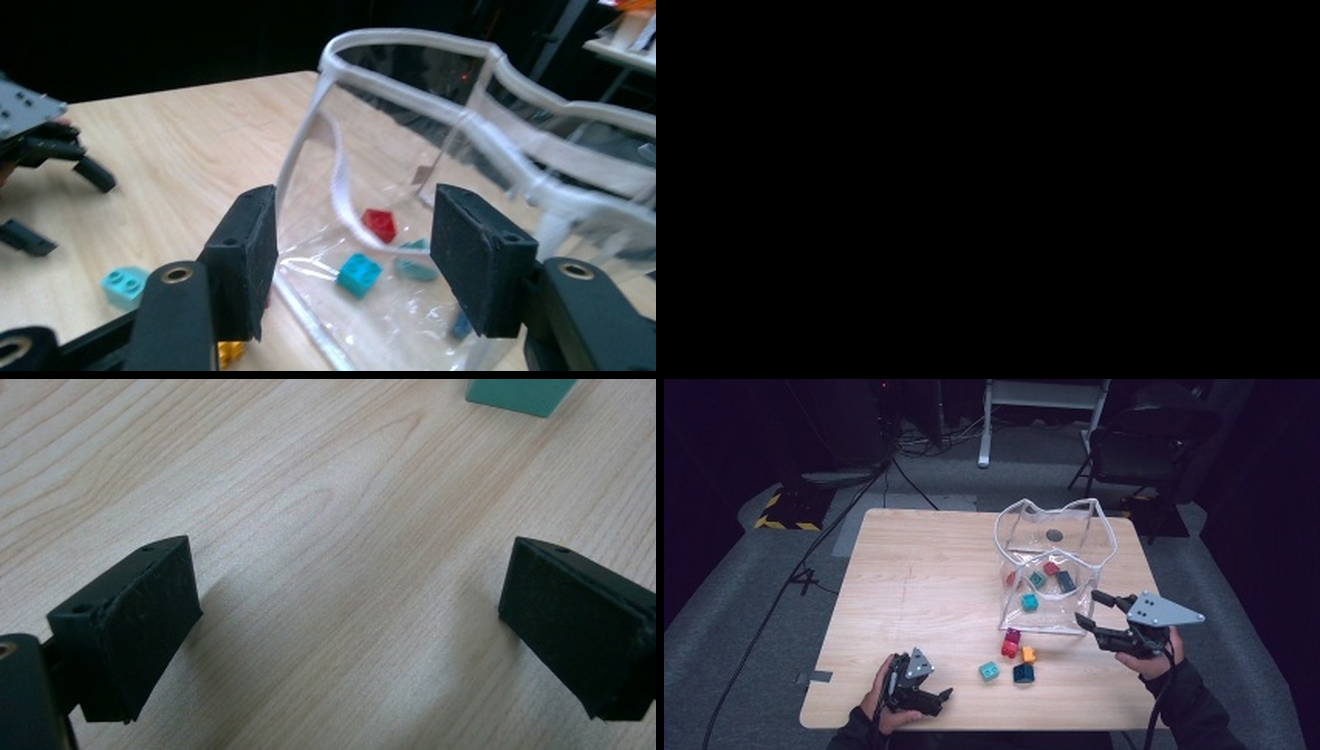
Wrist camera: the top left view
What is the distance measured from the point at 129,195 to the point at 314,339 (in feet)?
0.837

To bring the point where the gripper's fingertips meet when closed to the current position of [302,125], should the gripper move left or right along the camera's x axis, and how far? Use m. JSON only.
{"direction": "left", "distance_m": 0.026}

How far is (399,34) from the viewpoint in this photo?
295 mm

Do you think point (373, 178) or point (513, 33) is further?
point (513, 33)

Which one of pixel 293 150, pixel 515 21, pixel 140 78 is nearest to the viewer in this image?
pixel 293 150

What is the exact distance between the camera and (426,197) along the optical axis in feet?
1.496

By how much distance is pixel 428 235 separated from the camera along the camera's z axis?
40.5 cm

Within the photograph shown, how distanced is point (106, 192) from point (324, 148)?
264 millimetres

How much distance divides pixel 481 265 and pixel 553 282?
0.049ft

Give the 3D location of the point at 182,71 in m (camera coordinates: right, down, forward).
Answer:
(-0.565, -0.441, 1.297)

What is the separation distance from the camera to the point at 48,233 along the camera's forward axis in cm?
31.3

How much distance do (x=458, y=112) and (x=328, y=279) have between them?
20.4 cm

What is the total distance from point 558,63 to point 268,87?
163.4 cm

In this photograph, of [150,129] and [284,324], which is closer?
[284,324]

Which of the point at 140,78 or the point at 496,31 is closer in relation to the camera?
the point at 140,78

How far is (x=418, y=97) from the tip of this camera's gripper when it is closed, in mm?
119

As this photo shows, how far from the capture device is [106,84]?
1118mm

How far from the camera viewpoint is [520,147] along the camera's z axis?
0.323m

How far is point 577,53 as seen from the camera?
155.2 cm

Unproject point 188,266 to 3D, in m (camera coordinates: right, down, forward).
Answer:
(-0.028, 0.016, 0.067)

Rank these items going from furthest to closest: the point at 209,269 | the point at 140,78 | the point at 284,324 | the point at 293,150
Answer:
the point at 140,78 > the point at 284,324 > the point at 293,150 > the point at 209,269

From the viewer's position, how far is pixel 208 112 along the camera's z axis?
0.534 metres

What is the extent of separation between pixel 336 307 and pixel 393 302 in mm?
58

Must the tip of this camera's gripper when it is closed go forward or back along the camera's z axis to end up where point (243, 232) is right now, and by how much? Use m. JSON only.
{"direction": "back", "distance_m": 0.039}

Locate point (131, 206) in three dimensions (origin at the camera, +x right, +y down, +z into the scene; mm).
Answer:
(-210, 22, 358)

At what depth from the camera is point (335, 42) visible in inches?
9.35

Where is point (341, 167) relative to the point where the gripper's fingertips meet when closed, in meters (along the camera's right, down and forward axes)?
(0.000, -0.018, 0.106)
